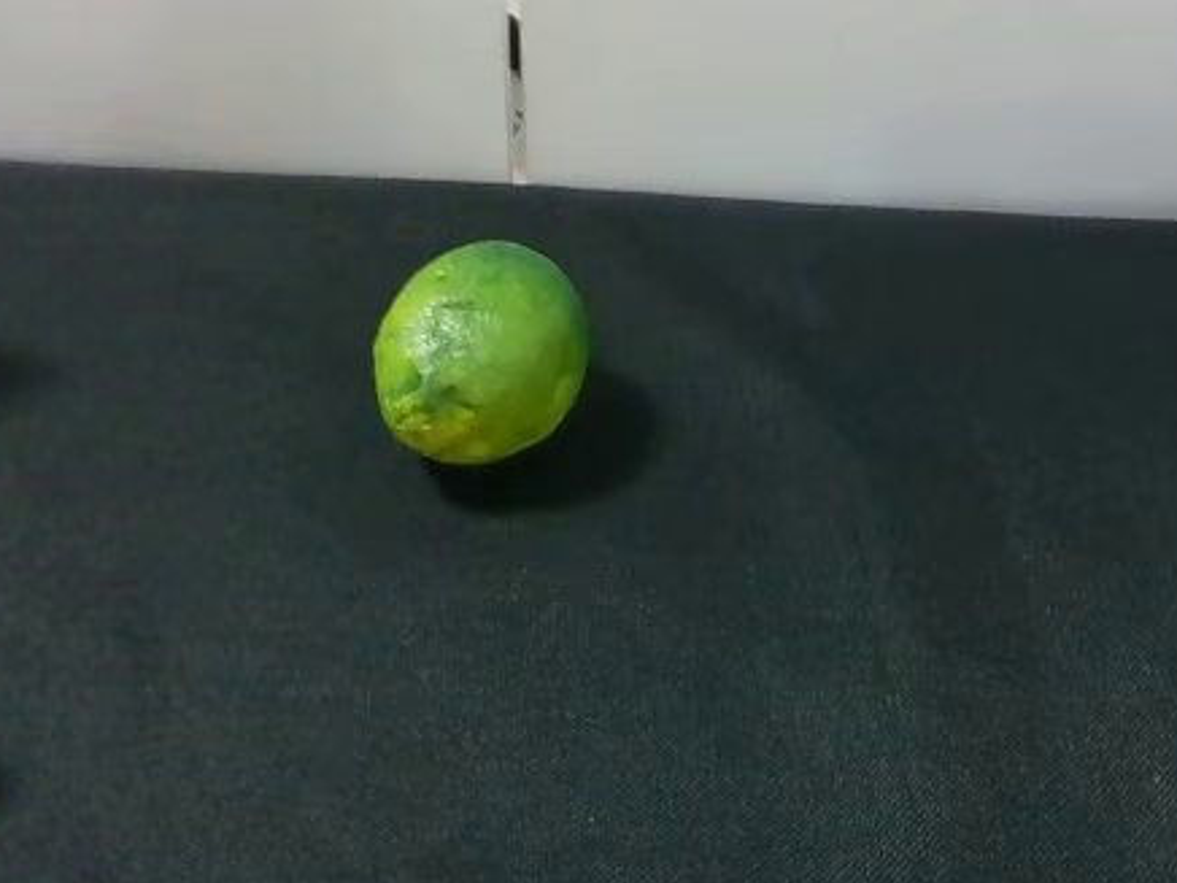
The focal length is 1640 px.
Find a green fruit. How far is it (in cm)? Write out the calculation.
Location: (484, 355)
Endpoints: (481, 241), (481, 465)
Size in the image = 465 - 241 = 224 px
True size: about 7.4 cm
Distance = focal length * true size / size in the image = 1640 * 7.4 / 224 = 54.2 cm
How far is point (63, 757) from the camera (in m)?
0.449
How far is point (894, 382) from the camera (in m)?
0.612
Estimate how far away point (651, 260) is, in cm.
64.3
